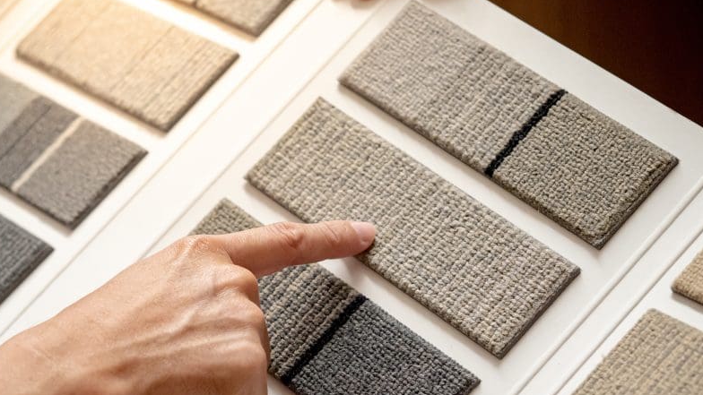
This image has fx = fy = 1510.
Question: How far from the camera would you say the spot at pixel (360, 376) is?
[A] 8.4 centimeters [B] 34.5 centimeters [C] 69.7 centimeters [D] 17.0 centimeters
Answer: C

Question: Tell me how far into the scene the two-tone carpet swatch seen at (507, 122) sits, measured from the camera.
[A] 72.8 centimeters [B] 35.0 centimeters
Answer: A

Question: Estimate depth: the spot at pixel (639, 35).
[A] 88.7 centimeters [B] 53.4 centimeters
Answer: A

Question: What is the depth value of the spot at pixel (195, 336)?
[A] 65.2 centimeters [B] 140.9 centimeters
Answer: A

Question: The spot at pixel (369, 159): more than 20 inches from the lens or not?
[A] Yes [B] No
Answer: A

